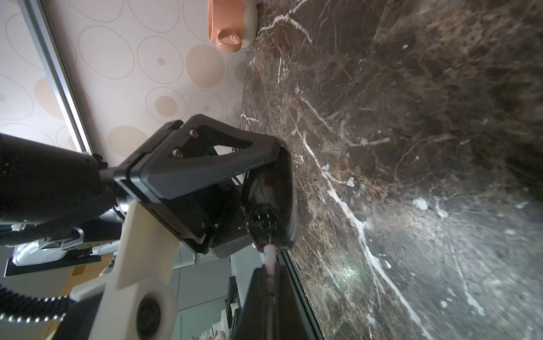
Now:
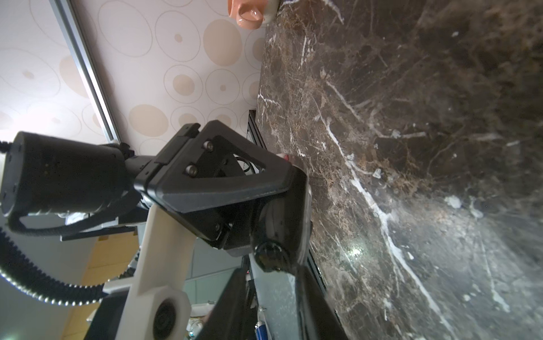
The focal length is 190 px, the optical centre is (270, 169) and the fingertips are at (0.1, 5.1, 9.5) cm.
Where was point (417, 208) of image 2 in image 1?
[389, 214]
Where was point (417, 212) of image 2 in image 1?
[390, 218]
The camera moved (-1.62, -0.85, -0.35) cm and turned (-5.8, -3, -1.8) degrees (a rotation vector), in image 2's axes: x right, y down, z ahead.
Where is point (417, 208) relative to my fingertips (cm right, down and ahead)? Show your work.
In image 1: (389, 214)
Lens distortion: small
Corrected for the turn = (389, 214) rotated by (5.8, 3, 1.8) degrees = (400, 199)
Parallax in x = 400 − 417 = -17 px
Pixels from centre = 400 − 270 = 130 px
Depth = (focal length × move right − pixels from centre × move ahead) / parallax = (190 × (-1.62) − 130 × (-0.35)) / (-17) = (-307.8 − (-45.5)) / (-17) = -262.3 / (-17) = 15.4 cm
Right of the camera ≈ 11.9 cm
Down from the camera ≈ 3.0 cm
Offset = (right, down, depth) − fingertips = (11.9, 3.0, 15.4) − (0.1, 5.1, 9.5) = (11.8, -2.1, 5.9) cm
Between the fingers? no
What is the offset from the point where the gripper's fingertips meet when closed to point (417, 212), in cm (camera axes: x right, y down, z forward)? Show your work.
In image 1: (390, 218)
Lens distortion: small
Corrected for the turn = (390, 218) rotated by (5.8, 3, 1.8) degrees = (400, 203)
Parallax in x = 400 − 417 = -17 px
Pixels from centre = 400 − 270 = 130 px
Depth = (focal length × move right − pixels from centre × move ahead) / parallax = (190 × (-1.62) − 130 × (-0.35)) / (-17) = (-307.8 − (-45.5)) / (-17) = -262.3 / (-17) = 15.4 cm
Right of the camera ≈ 11.9 cm
Down from the camera ≈ 3.3 cm
Offset = (right, down, depth) − fingertips = (11.9, 3.3, 15.4) − (0.1, 5.1, 9.5) = (11.8, -1.8, 5.9) cm
Between the fingers? no
